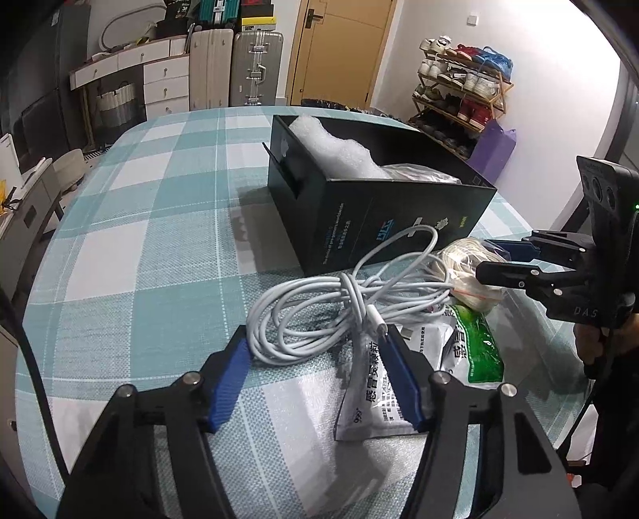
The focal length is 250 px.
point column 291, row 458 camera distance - 9.2 centimetres
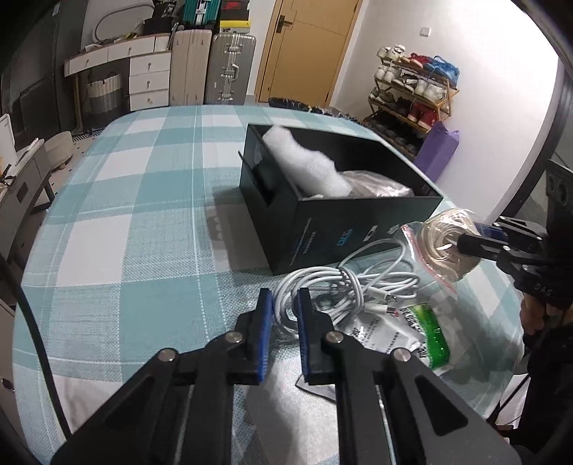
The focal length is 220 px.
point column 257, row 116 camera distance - 42.4 centimetres
